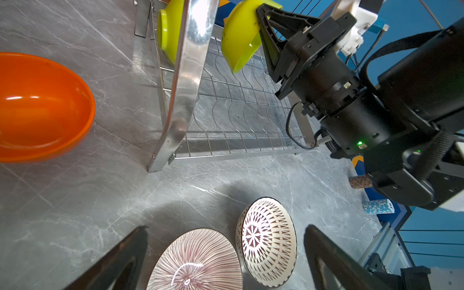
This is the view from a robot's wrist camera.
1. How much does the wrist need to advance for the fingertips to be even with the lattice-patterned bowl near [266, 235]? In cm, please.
About 13.0 centimetres
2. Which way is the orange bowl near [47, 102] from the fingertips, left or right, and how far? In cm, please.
21.0 centimetres to the left
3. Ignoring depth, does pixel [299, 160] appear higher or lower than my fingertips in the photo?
Higher
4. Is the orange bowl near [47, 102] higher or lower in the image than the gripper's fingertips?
Higher
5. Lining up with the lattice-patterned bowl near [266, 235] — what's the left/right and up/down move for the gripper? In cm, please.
7.2 centimetres to the right / 18.6 centimetres down
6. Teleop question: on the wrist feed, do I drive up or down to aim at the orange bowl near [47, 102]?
Up
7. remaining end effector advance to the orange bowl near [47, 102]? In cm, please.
About 12.7 centimetres
